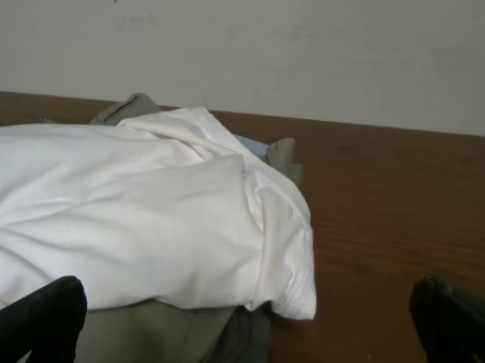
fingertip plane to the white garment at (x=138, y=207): 11 centimetres
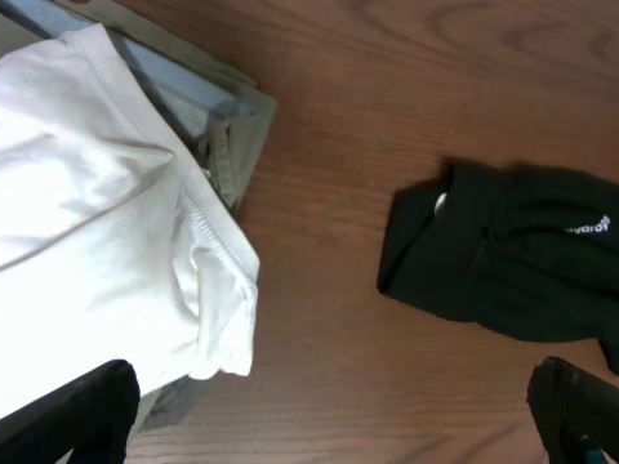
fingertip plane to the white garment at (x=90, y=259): 12 centimetres
